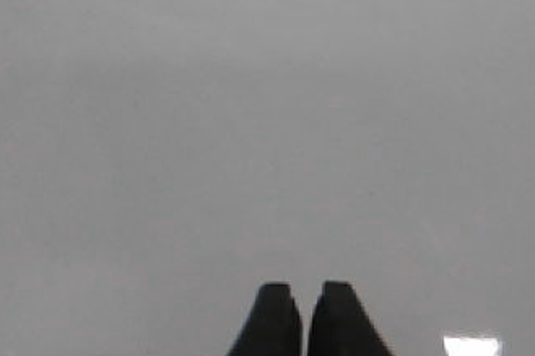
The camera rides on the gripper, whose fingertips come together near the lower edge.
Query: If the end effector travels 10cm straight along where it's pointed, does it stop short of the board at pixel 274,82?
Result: No
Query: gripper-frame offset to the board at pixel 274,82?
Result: Left by 0.5cm, up by 2.2cm, forward by 5.3cm
